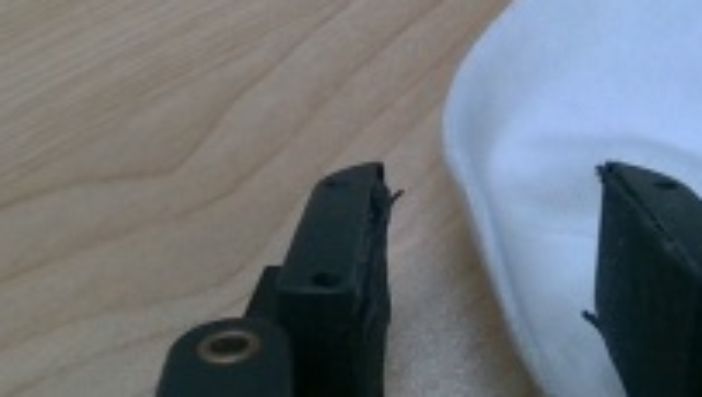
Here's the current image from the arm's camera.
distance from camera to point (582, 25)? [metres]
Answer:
Roughly 0.135 metres.
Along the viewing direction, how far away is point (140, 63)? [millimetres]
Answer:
Roughly 150 millimetres.
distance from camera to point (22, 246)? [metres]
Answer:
Roughly 0.133 metres.
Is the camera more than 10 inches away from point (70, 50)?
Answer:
No.
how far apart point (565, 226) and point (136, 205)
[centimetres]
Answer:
Roughly 7.4 centimetres.
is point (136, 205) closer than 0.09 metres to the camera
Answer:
No.
